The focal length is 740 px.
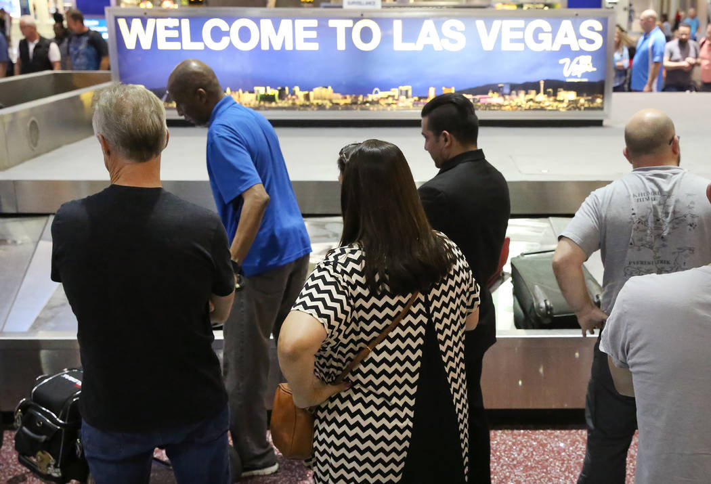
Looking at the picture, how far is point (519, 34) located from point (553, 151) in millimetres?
1529

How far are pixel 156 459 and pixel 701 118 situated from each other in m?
6.36

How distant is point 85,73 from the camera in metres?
9.16

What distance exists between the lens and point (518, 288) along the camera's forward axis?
142 inches

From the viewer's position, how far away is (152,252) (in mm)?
1704

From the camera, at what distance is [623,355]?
148 centimetres

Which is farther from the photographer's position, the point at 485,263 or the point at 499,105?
the point at 499,105

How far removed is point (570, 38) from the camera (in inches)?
255

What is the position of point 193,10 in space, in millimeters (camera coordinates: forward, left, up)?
(6453, 1408, 2011)

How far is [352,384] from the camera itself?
1743mm

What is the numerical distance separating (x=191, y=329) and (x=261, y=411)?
1229 millimetres

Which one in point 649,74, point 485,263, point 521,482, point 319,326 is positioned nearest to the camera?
point 319,326

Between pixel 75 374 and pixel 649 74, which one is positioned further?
pixel 649 74

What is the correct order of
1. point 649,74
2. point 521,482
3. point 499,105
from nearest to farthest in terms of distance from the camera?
point 521,482 < point 499,105 < point 649,74

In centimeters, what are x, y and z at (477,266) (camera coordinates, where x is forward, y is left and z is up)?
(242, -40, -8)

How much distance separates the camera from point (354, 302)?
1671mm

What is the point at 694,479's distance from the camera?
1.39 m

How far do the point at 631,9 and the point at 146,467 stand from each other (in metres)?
19.1

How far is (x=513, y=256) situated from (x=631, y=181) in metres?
1.54

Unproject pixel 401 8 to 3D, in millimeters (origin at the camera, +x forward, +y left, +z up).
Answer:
(6535, -408, 2054)

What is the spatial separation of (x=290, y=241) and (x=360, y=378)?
1.21 m

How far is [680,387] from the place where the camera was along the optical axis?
4.53 ft

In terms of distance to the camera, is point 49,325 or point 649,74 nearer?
point 49,325
